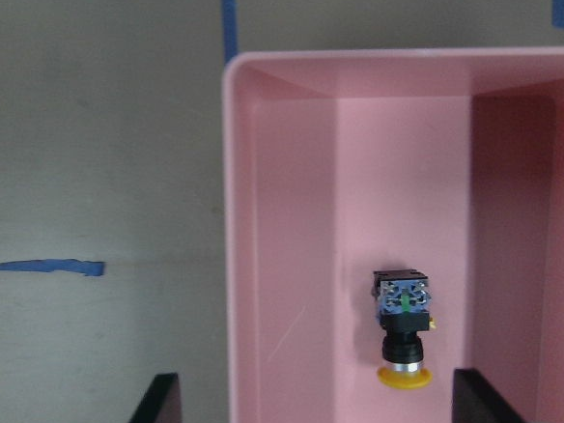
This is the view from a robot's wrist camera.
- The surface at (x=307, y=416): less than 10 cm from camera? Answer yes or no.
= no
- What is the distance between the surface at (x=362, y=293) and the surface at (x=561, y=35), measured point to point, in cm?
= 23.9
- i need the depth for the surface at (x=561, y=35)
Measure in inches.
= 12.8
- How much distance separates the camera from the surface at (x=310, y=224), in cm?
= 33.7
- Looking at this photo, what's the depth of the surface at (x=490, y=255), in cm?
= 34.2
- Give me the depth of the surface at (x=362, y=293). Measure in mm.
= 343
